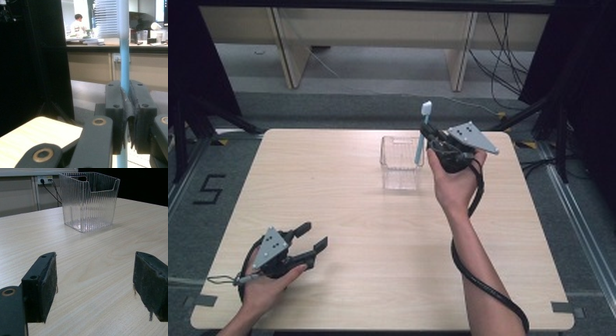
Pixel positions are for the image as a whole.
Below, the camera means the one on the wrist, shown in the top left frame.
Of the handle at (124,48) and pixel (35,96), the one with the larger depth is pixel (35,96).
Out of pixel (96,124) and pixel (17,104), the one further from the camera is pixel (17,104).
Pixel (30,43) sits 141.4 centimeters from the camera.
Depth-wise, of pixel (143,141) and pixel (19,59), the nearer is pixel (143,141).
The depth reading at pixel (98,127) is 6.8 centimeters.
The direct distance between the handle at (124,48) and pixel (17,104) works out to 146.7 centimeters.
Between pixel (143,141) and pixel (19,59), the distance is 144.4 centimeters.
